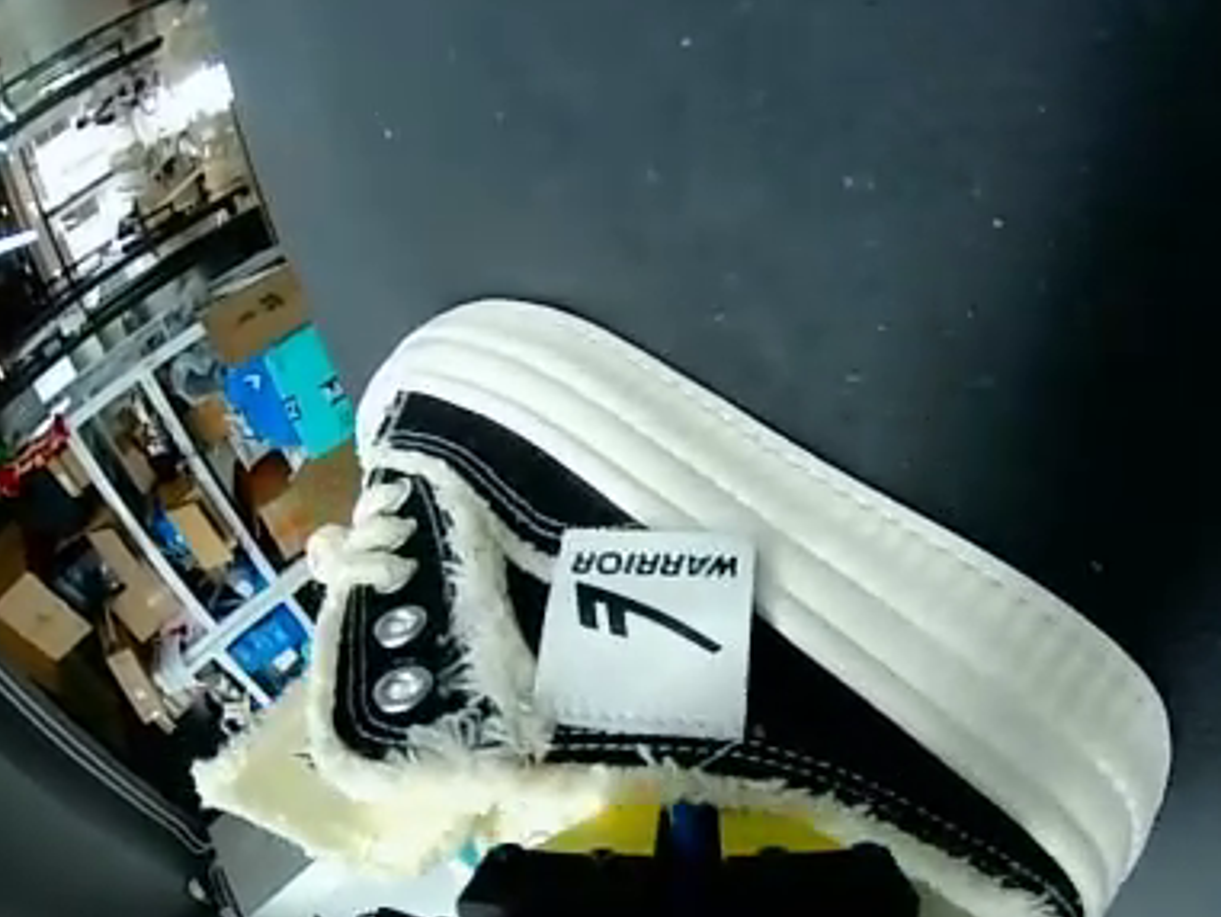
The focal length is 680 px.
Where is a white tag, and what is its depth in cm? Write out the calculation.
Location: (652, 607)
Edges: (546, 625), (748, 638)
Size in pixels = √((748 - 546)² + (638 - 625)²) = 202 px
Physical size ≈ 3.3 cm
Distance = focal length · physical size / size in pixels = 680 · 3.3 / 202 = 11.1 cm
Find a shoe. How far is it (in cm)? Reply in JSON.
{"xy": [943, 719], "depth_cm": 9.6}
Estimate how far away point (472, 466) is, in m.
0.143
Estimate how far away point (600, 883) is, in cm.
7.4
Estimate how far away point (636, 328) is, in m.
0.149
